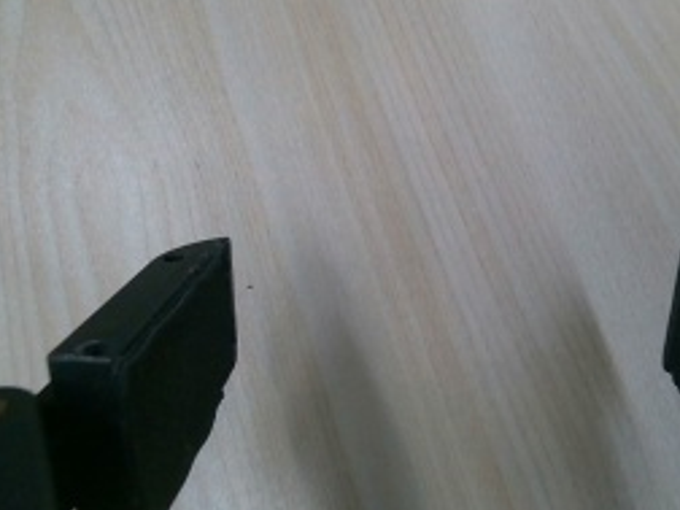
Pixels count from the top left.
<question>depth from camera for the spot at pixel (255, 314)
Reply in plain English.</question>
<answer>Estimated at 12.9 cm.</answer>
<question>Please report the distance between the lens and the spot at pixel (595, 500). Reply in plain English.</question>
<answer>It's roughly 11.5 cm from the lens.</answer>
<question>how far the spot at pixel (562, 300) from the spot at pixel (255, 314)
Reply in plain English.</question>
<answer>~6.6 cm</answer>
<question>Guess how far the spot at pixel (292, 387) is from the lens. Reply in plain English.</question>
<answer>Depth: 12.5 cm.</answer>
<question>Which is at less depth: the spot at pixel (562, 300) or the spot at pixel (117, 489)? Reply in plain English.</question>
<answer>It's the spot at pixel (117, 489).</answer>
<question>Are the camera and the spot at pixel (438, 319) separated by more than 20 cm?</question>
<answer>No</answer>
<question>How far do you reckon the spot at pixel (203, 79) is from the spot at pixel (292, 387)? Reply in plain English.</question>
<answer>That's roughly 7.5 cm.</answer>
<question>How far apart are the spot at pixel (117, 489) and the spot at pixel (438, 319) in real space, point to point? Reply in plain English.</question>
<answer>The distance is about 7.3 cm.</answer>
